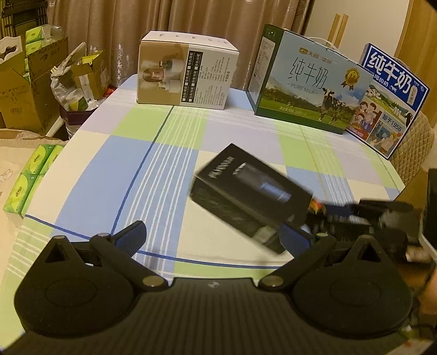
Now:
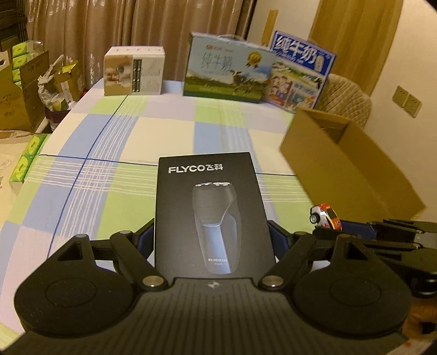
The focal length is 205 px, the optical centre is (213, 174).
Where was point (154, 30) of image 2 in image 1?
[194, 25]
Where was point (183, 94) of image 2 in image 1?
[256, 113]
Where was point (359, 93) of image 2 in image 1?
[428, 127]
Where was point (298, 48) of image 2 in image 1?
[393, 71]
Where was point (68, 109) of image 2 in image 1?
[88, 110]
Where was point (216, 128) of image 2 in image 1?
[315, 179]
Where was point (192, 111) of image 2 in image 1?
[276, 145]
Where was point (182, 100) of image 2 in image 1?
[257, 123]
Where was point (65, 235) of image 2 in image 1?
out of view
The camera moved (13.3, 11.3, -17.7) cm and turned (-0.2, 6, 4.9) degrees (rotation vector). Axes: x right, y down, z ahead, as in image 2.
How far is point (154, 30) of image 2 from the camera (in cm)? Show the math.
Match in image 1: (194, 25)
Lens distortion: too large to triangulate
Estimated depth ≈ 115.3 cm
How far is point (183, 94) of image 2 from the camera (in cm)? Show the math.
Match in image 1: (256, 113)
Lens distortion: too large to triangulate
Estimated depth ≈ 61.0 cm
